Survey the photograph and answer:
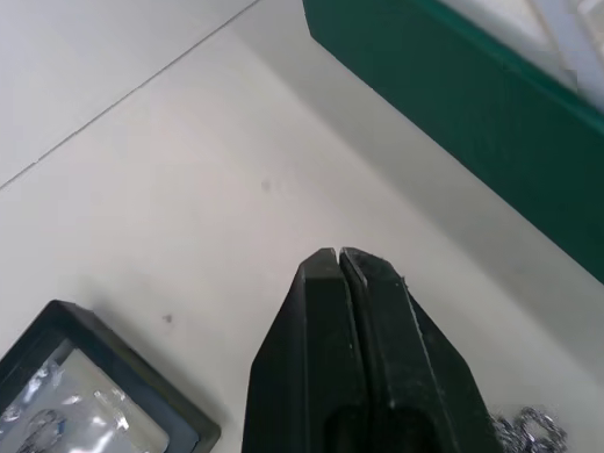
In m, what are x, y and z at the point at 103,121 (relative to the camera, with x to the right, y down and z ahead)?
(-0.086, -0.046, 0.196)

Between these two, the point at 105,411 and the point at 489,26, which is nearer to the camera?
the point at 489,26

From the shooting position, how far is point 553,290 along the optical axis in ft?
0.470

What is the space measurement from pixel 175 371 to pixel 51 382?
4.5 cm

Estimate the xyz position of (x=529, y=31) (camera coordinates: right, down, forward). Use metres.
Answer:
(0.049, -0.042, 0.098)

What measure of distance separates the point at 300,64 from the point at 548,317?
0.130 m

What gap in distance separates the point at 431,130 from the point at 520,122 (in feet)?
0.142

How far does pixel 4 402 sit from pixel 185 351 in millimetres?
63

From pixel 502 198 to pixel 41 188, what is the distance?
0.181 meters

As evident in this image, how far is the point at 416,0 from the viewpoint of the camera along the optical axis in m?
0.115

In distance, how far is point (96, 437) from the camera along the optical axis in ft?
0.498

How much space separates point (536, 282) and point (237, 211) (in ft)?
0.341

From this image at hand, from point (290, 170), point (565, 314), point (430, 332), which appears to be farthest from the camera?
point (290, 170)

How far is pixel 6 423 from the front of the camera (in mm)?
155

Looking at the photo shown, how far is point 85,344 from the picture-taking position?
146mm

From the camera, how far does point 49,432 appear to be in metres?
0.154

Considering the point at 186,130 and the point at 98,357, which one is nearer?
the point at 98,357

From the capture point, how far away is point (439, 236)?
0.507ft

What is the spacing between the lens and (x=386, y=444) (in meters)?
0.059

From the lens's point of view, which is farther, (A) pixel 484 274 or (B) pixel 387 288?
(A) pixel 484 274

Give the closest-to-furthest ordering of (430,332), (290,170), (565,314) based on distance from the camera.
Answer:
(430,332) < (565,314) < (290,170)

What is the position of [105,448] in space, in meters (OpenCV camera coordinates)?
(-0.065, 0.073, 0.150)

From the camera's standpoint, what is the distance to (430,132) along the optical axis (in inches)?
6.23
